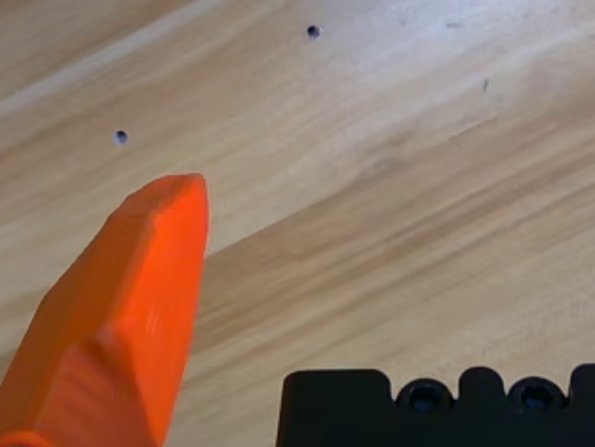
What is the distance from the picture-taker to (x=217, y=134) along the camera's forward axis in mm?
238

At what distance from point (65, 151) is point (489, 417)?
19.0 cm

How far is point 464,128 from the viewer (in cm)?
24.2

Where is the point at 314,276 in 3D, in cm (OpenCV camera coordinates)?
(0.7, 1.9, 27.1)

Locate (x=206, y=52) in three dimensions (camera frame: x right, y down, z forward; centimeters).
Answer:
(-2.7, -5.1, 22.3)

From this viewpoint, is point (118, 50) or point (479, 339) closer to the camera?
point (118, 50)

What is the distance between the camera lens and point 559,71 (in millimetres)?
233

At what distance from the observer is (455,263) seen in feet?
0.90

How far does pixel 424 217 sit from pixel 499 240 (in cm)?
3.1

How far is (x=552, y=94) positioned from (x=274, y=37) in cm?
9.3

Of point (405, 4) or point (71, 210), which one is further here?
point (71, 210)

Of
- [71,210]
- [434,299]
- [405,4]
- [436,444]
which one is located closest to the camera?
[436,444]

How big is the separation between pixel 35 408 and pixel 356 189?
0.18 m

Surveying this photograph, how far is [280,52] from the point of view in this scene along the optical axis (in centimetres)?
22.4

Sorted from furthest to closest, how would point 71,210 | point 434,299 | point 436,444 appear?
point 434,299 > point 71,210 > point 436,444

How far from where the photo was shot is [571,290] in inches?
11.19

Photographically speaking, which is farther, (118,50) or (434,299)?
(434,299)

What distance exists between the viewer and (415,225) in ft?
0.86

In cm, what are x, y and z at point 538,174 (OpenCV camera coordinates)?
(8.5, -1.7, 25.4)

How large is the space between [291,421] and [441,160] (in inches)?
7.15

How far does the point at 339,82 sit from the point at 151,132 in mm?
60

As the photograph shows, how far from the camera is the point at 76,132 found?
0.769ft

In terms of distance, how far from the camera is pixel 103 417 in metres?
0.10
